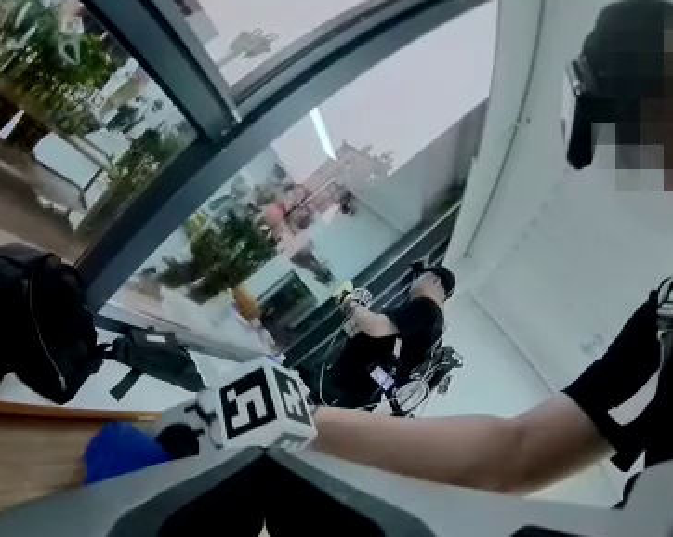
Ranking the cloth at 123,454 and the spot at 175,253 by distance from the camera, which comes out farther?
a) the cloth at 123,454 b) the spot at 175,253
b) the spot at 175,253
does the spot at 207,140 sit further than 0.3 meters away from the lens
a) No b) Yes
b) Yes
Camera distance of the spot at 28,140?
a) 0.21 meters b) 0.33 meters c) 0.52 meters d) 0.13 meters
b) 0.33 meters
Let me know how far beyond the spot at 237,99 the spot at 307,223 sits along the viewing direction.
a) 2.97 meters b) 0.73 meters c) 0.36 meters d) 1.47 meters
b) 0.73 meters
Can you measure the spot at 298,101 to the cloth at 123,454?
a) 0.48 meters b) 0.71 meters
b) 0.71 meters
